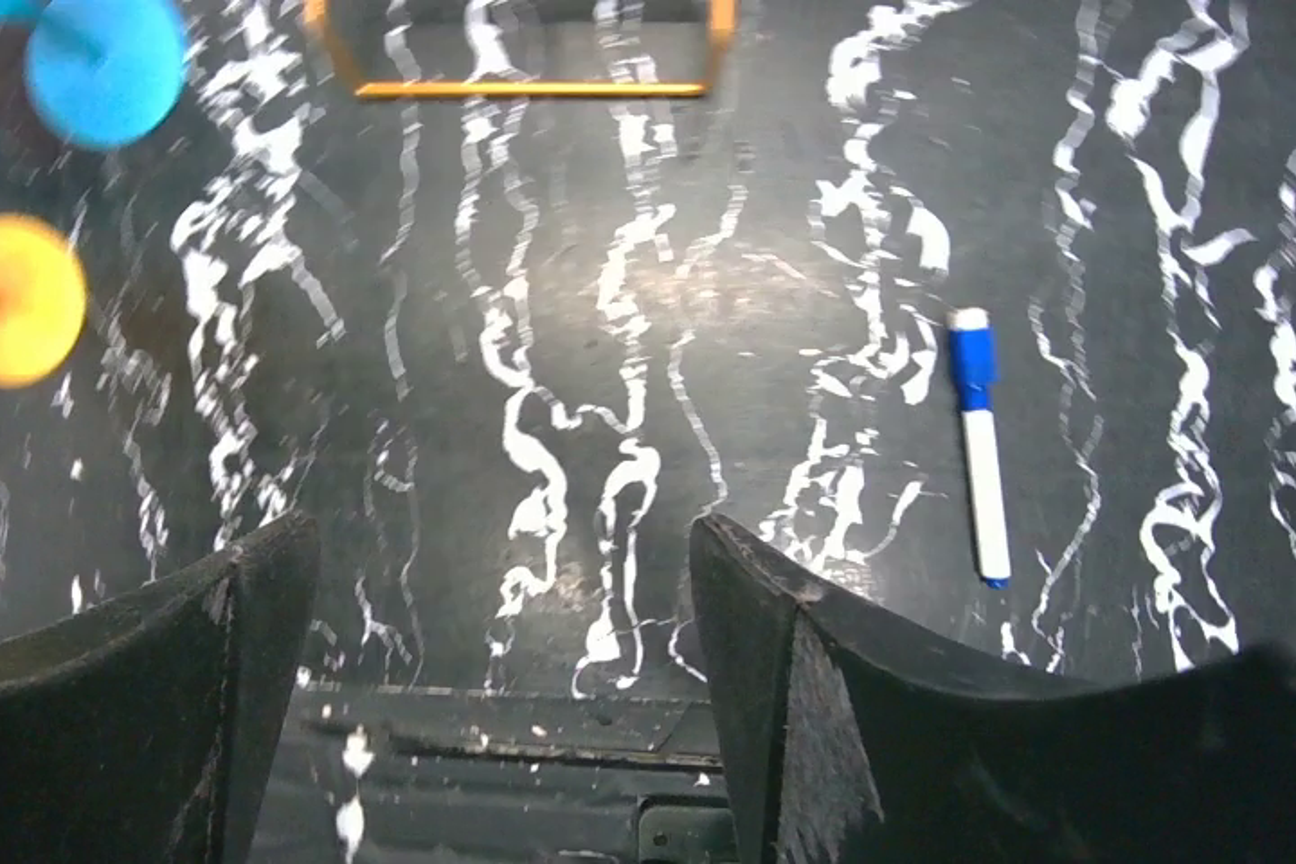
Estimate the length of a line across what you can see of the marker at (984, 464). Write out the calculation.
Actual size ≈ 11.2 cm
Opposite edges: (966, 308), (999, 587)
Apparent size = √((999 − 966)² + (587 − 308)²) = 281 px
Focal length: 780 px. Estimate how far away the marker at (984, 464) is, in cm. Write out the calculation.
Depth = focal length × actual size / apparent size = 780 × 11.2 / 281 = 31.1 cm
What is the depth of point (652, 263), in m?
0.326
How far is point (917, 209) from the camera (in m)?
0.314
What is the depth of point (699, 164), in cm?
32.2
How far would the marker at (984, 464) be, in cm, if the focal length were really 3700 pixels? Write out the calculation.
Depth = focal length × actual size / apparent size = 3700 × 11.2 / 281 = 147.5 cm
